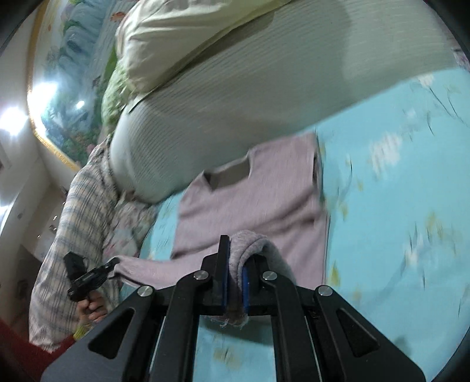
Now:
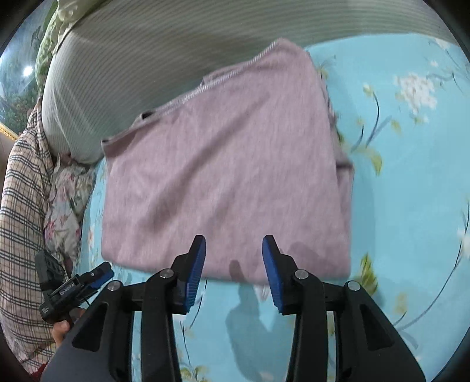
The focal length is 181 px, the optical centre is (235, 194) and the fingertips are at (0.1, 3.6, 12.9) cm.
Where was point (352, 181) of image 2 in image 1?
[327, 225]
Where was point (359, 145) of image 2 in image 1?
[336, 201]
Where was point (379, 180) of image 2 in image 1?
[345, 224]
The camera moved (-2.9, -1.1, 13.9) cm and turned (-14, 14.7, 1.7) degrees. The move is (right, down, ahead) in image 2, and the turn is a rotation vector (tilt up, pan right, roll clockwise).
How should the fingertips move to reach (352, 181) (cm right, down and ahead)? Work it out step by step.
Match in image 1: (327, 225)
Lens distortion: large, but it has little effect on this depth
Corrected for the turn = (327, 225) rotated by (14, -14.7, -1.7) degrees = (274, 178)
Shift in x = 274 − 352 = -78 px
Pixels from centre = 274 − 235 = 39 px
Depth = (focal length × move right − pixels from centre × move ahead) ÷ shift = (181 × (-2.9) − 39 × 13.9) ÷ (-78) = (-524.9 − 542.1) ÷ (-78) = -1067 ÷ (-78) = 13.7 cm
Right of the camera ≈ 10.5 cm
Down from the camera ≈ -1.2 cm
From the fingertips = (right, down, depth) − fingertips = (10.5, -1.2, 13.7) − (0.1, 3.6, 12.9) = (10.4, -4.8, 0.8) cm
Is that point where the fingertips would close? no
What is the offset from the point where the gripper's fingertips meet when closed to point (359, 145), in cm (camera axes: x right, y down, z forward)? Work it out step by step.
Match in image 1: (336, 201)
Lens distortion: too large to triangulate
Depth by eye ≈ 13.7 cm
Right of the camera ≈ 11.7 cm
Down from the camera ≈ -4.6 cm
From the fingertips = (right, down, depth) − fingertips = (11.7, -4.6, 13.7) − (0.1, 3.6, 12.9) = (11.6, -8.2, 0.8) cm
Is that point where the fingertips would close? no
